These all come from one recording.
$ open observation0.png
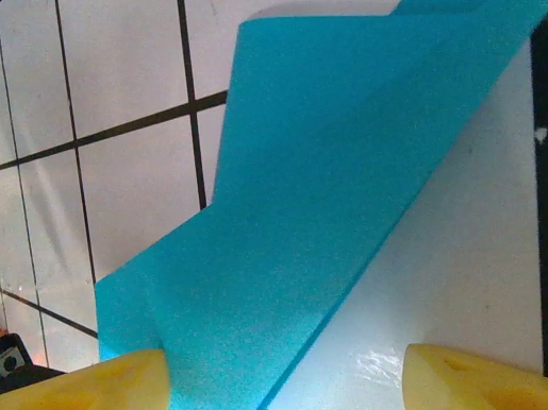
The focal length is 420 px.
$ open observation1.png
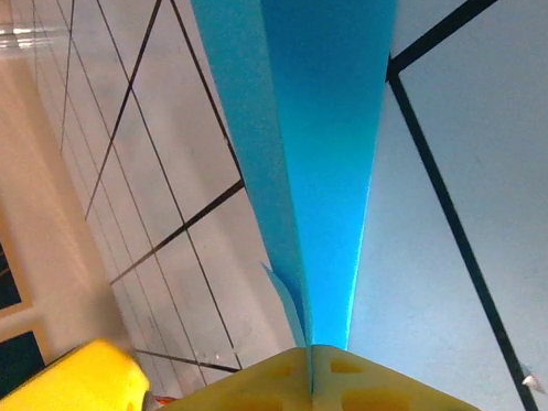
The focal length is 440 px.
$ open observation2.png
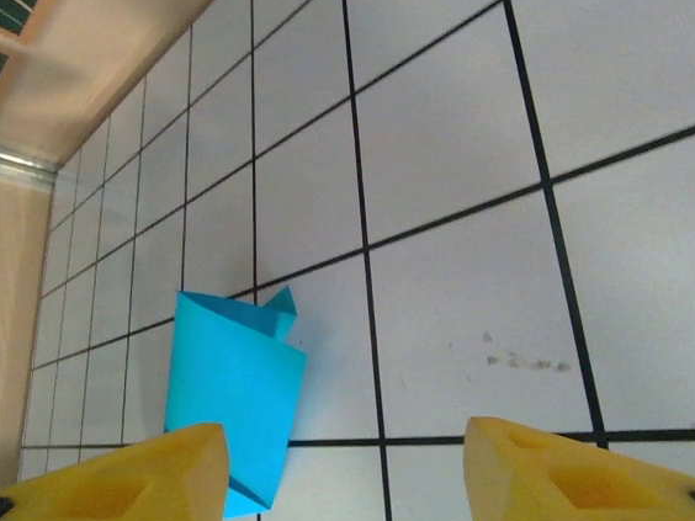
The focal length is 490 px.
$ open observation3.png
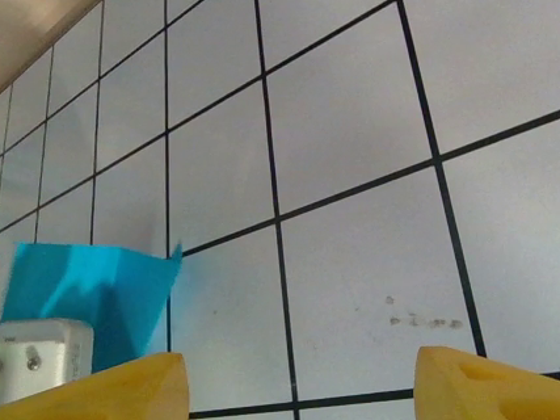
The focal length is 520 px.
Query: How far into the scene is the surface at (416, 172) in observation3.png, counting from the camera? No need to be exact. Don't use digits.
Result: two hundred forty-nine millimetres
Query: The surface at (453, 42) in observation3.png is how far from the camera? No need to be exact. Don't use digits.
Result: two hundred fifty millimetres
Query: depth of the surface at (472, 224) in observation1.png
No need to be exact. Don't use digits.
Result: one hundred four millimetres
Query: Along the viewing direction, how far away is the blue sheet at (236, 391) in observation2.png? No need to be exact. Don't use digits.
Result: two hundred seventy-one millimetres
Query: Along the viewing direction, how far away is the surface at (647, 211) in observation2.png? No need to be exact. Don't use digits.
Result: one hundred seventy-eight millimetres
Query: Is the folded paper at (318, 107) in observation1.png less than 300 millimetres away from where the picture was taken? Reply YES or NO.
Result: YES
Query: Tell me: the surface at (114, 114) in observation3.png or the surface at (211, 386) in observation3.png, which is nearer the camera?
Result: the surface at (211, 386) in observation3.png
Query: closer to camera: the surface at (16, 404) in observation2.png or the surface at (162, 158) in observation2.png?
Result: the surface at (162, 158) in observation2.png
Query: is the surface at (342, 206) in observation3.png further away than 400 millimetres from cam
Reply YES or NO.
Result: NO
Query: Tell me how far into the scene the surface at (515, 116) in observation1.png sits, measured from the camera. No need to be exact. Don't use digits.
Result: eighty-eight millimetres
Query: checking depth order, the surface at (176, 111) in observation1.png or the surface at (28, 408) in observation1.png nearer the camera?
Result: the surface at (28, 408) in observation1.png
